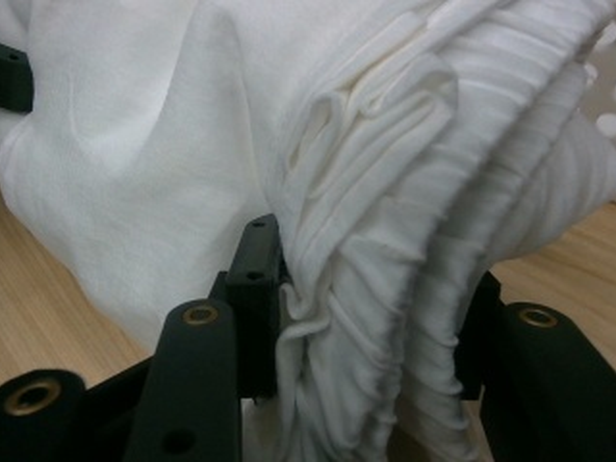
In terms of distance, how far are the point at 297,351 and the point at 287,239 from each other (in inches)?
0.82

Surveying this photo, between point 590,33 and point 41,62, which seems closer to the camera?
point 590,33

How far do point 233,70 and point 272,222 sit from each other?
0.037 m

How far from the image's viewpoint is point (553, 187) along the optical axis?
77 millimetres

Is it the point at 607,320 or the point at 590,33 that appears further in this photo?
the point at 607,320

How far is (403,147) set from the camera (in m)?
0.064

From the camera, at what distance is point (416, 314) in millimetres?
72

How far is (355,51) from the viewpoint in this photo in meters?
0.073

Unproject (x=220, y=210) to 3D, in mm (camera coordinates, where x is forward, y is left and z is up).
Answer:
(109, 23, 5)

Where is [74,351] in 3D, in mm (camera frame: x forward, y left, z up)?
(171, 97, -50)

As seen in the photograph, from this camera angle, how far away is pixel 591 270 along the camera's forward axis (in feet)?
0.519

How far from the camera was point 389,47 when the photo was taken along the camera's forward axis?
6.9 cm

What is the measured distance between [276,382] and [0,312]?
0.563 feet

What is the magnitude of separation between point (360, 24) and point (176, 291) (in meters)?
0.082

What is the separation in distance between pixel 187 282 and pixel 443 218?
0.246ft

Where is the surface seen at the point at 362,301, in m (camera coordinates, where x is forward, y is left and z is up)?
(0.069, -0.009, -0.011)

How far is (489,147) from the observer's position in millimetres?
62

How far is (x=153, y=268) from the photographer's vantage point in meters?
0.120

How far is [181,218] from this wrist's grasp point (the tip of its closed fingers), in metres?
0.043

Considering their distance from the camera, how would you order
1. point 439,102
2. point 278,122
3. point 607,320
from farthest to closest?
point 607,320 → point 278,122 → point 439,102

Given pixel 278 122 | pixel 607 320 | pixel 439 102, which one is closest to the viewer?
pixel 439 102

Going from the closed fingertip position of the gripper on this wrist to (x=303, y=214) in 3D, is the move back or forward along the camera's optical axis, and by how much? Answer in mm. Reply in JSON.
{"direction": "back", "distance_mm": 36}

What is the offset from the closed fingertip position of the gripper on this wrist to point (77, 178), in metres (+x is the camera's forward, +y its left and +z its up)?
(0.019, 0.080, 0.023)

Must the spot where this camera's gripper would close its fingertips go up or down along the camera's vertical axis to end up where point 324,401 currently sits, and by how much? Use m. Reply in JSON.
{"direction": "down", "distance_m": 0.023}

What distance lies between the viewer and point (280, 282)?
3.23 inches

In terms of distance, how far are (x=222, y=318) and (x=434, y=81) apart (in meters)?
0.050

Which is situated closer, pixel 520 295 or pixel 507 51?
pixel 507 51
